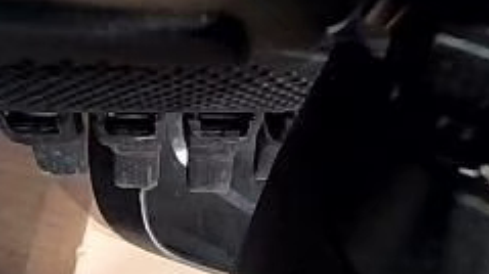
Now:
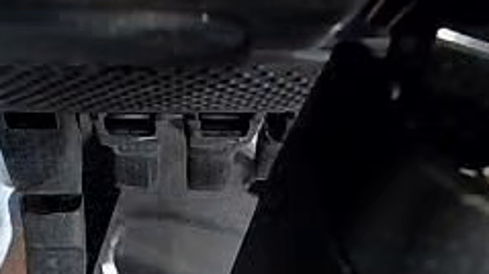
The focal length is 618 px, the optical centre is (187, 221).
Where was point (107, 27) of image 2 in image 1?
on the gripper
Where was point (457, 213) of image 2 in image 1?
on the gripper
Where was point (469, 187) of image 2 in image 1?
on the gripper
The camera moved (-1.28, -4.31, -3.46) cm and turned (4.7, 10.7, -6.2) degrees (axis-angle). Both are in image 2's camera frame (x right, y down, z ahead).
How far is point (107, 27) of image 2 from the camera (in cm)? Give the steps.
Match in image 1: it moves with the camera, so can't triangulate
Depth ≈ 6.0 cm
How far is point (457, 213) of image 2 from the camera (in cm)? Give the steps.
Match in image 1: it moves with the camera, so can't triangulate
Depth ≈ 5.6 cm
